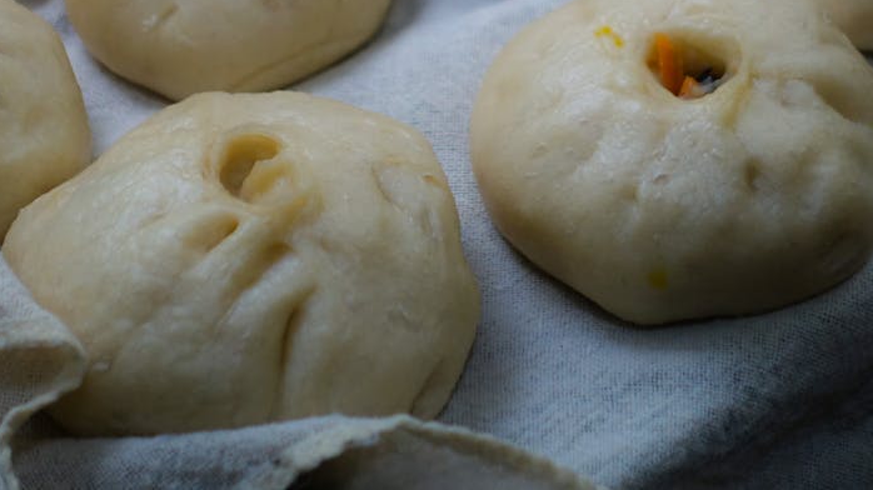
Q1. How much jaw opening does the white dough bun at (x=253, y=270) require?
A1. 3.1 inches

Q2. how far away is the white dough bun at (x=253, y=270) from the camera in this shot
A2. 15.2 inches

